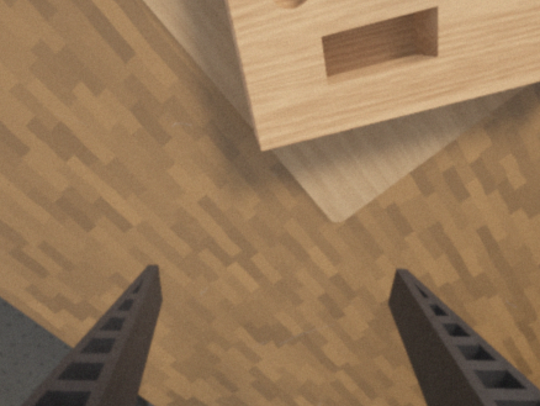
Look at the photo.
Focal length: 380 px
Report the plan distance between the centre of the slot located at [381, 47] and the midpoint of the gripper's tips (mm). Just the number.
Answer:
103
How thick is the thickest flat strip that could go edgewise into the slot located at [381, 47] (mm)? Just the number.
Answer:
24
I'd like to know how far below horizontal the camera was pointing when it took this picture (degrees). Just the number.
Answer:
65
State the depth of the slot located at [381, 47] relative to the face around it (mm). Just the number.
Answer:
26
